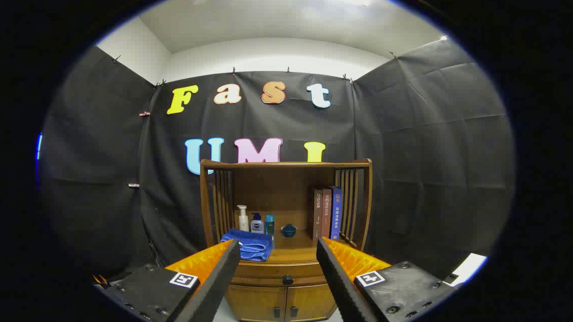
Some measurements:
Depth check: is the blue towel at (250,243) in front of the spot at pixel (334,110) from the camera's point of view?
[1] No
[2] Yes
2
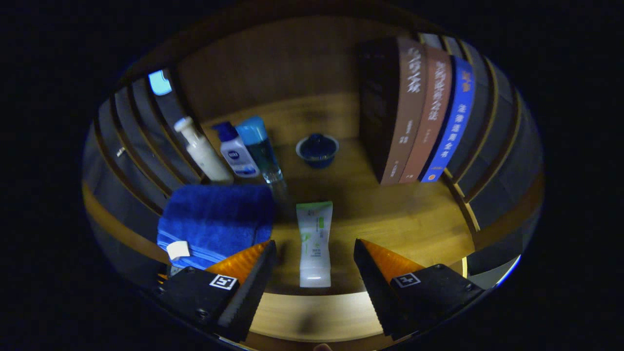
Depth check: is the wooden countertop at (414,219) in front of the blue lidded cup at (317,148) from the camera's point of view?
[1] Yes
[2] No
1
